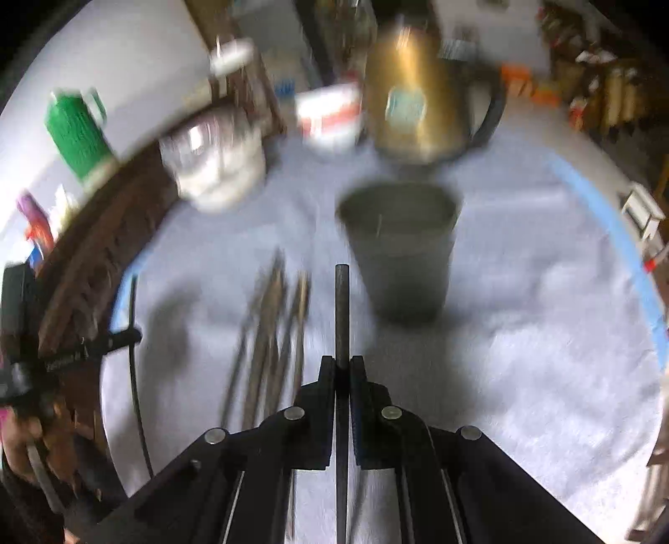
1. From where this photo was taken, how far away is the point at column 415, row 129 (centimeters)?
27.6 centimeters.
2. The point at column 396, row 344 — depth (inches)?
Roughly 7.6 inches from the viewpoint.
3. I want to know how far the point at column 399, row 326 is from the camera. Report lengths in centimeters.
Maybe 20.2 centimeters.
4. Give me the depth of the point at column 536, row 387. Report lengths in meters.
It's about 0.142 meters away.
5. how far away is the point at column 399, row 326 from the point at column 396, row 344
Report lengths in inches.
My estimate is 0.6 inches.
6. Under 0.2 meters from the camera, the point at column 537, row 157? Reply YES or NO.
NO.
